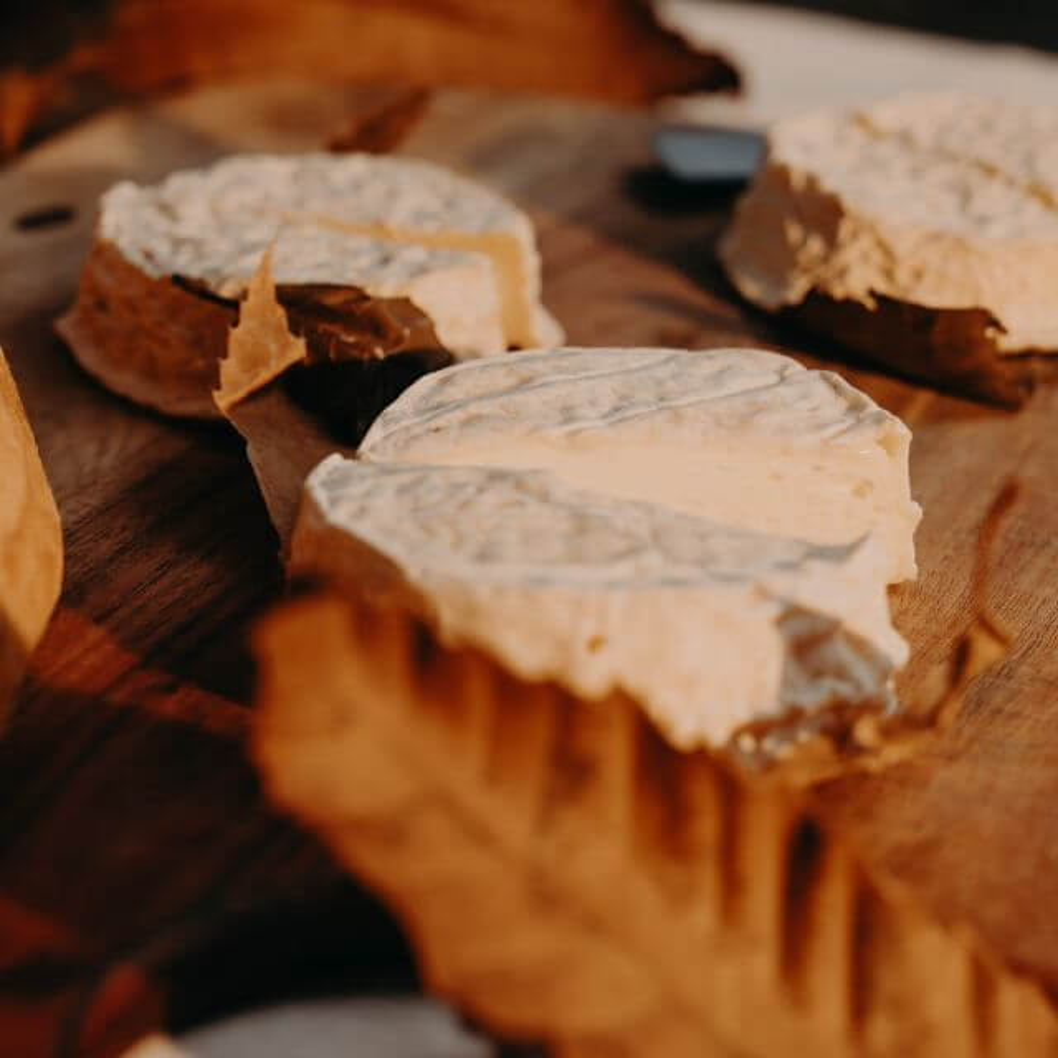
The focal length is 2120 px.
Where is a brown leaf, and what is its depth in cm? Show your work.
Location: (901, 726)
Edges: (786, 782), (1017, 491)
Apparent size = √((1017 − 786)² + (782 − 491)²) = 372 px
Real size ≈ 5.6 cm
Depth = focal length × real size / apparent size = 2120 × 5.6 / 372 = 31.9 cm
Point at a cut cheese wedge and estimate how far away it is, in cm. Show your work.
Location: (610, 594)
Edges: (303, 514), (898, 663)
Apparent size = √((898 − 303)² + (663 − 514)²) = 613 px
Real size ≈ 9.0 cm
Depth = focal length × real size / apparent size = 2120 × 9.0 / 613 = 31.1 cm
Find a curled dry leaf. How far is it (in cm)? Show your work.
Location: (316, 377)
Edges: (253, 470), (372, 298)
Apparent size = √((372 − 253)² + (470 − 298)²) = 209 px
Real size ≈ 3.9 cm
Depth = focal length × real size / apparent size = 2120 × 3.9 / 209 = 39.6 cm
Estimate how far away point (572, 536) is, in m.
0.32
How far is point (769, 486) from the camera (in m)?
0.34
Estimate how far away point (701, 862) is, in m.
0.27
